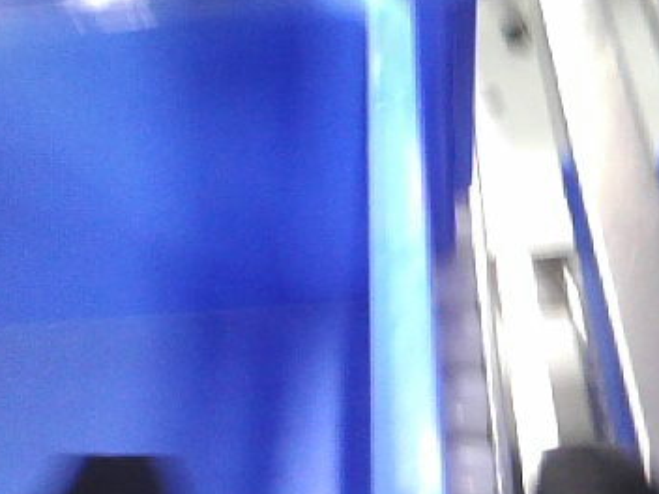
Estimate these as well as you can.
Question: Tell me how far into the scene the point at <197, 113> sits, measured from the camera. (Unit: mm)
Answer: It's 373mm away.

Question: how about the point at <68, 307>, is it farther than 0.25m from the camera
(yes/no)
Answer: Yes.

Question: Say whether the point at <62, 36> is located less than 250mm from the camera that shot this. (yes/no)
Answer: No.

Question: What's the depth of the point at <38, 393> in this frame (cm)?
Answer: Approximately 43cm.

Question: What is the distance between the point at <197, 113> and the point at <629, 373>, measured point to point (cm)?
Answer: 20cm

